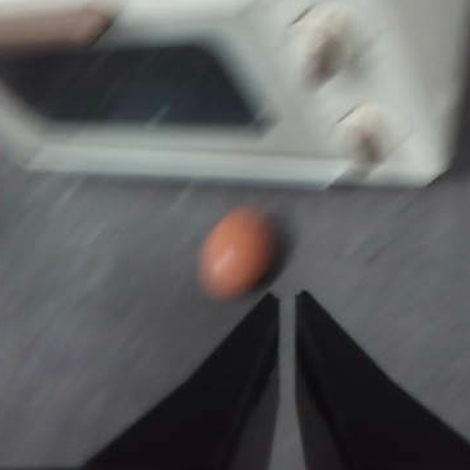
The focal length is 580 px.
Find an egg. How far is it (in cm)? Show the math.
Position in the image: (238, 249)
Opposite edges: (209, 236), (263, 274)
Size in the image = √((263 - 209)² + (274 - 236)²) = 66 px
Real size ≈ 4.4 cm
Distance = focal length · real size / size in the image = 580 · 4.4 / 66 = 38.7 cm
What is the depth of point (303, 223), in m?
0.41
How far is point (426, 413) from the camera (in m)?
0.08
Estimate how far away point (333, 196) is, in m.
0.42
